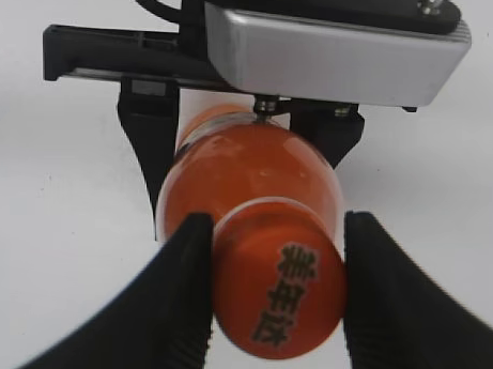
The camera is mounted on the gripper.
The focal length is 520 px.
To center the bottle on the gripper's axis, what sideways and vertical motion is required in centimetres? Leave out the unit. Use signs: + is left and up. 0.0, 1.1
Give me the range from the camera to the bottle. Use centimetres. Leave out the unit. 10.6
